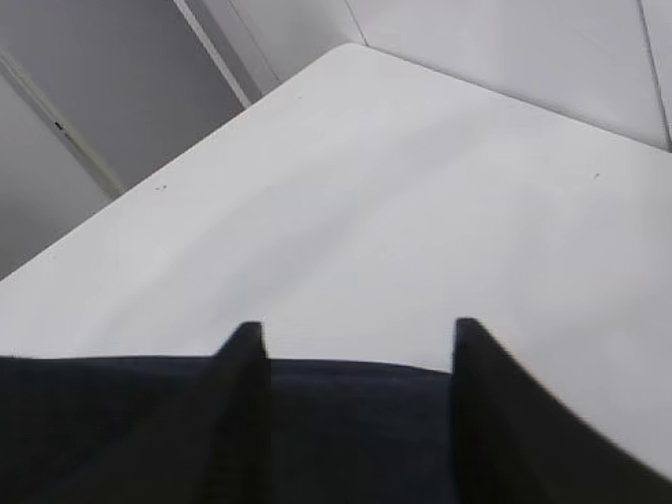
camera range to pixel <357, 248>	51.2 centimeters
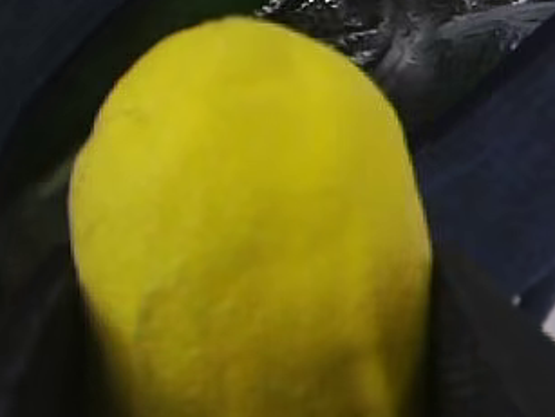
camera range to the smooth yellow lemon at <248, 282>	9.9 centimeters
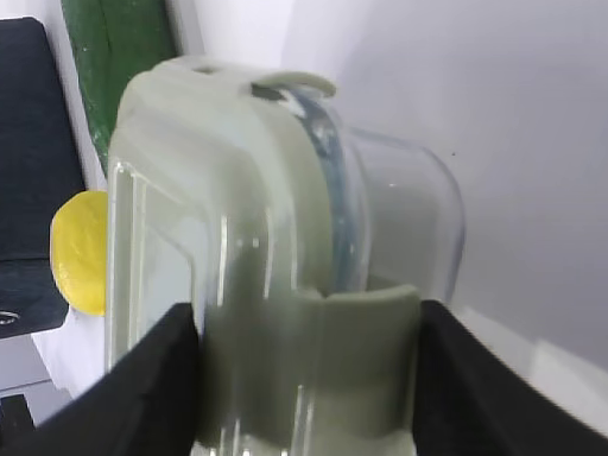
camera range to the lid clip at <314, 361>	9.3 centimeters
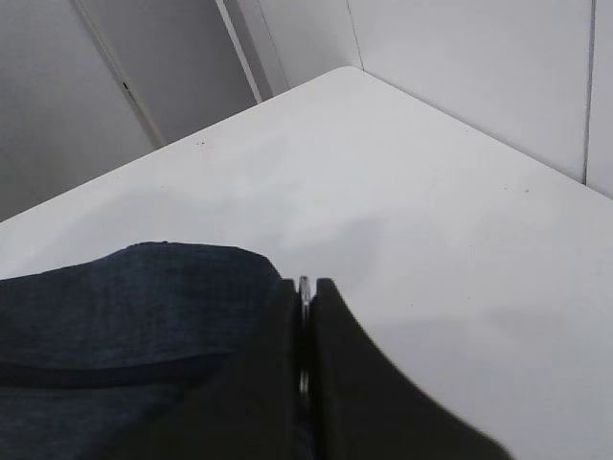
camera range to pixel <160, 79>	130.1 centimeters
